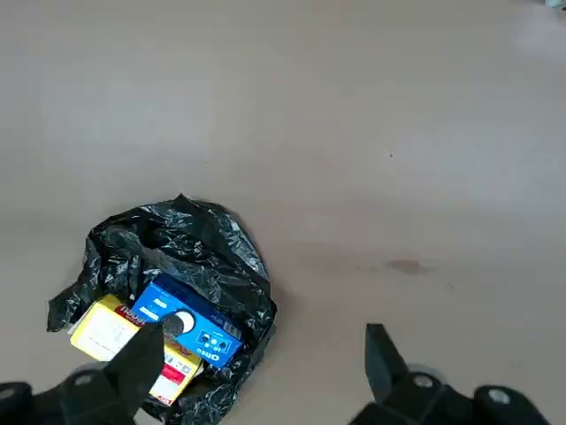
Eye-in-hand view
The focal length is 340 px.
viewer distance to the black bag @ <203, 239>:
0.492 m
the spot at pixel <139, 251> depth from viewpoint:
0.503 m
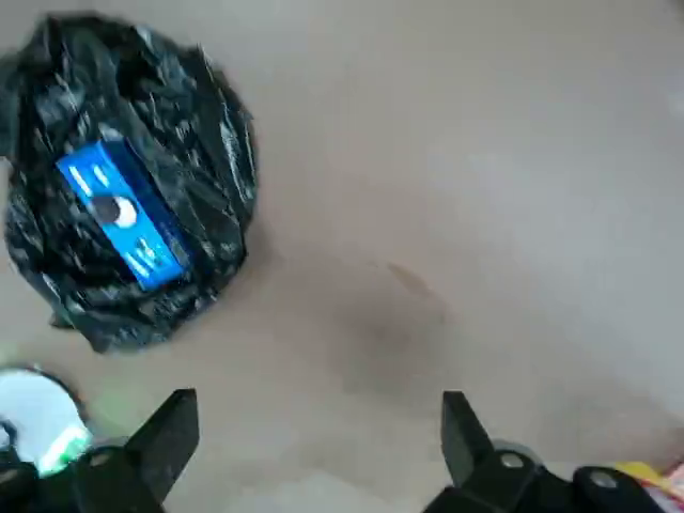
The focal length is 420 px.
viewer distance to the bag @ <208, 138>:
0.441 m
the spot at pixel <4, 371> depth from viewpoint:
0.609 m
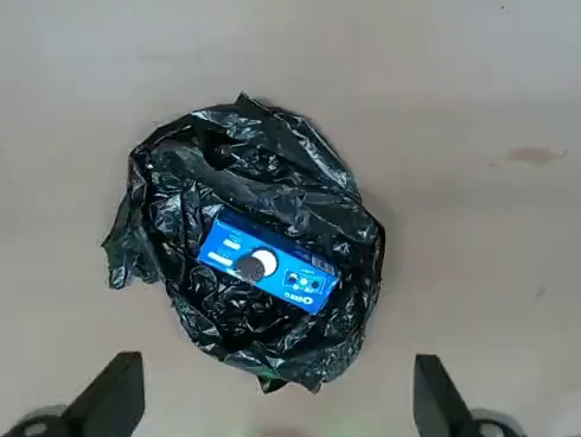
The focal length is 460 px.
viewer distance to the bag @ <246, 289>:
0.652 m
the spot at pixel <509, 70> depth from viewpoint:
0.563 m
